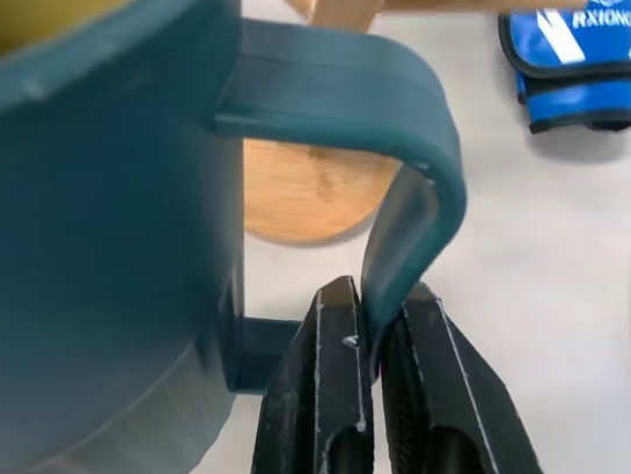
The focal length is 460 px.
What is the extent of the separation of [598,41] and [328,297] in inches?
10.61

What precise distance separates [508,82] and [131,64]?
11.78 inches

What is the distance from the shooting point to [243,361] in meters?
0.106

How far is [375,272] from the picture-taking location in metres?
0.076

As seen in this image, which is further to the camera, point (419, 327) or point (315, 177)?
point (315, 177)

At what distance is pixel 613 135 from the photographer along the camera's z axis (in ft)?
0.985

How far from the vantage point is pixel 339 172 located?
0.824 ft

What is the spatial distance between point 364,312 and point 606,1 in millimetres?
276

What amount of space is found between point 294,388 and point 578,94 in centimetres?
27.3

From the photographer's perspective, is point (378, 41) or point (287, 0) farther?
point (287, 0)

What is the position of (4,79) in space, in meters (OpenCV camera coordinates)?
(-0.030, -0.015, 0.043)

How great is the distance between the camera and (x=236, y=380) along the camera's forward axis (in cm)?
10.5

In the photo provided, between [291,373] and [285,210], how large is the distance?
18.1cm

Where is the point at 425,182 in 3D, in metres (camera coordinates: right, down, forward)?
(0.015, -0.007, 0.060)

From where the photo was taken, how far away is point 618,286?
26.5 cm

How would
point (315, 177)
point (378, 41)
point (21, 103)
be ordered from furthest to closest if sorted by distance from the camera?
point (315, 177), point (378, 41), point (21, 103)

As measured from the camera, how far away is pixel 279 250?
245mm

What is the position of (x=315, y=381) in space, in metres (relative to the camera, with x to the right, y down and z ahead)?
(0.000, 0.020, 0.064)

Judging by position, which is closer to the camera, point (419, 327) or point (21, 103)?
point (21, 103)

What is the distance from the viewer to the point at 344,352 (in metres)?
0.068

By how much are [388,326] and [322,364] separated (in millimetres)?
15

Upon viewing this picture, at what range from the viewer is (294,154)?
0.248 m

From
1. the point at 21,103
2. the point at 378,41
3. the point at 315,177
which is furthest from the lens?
the point at 315,177
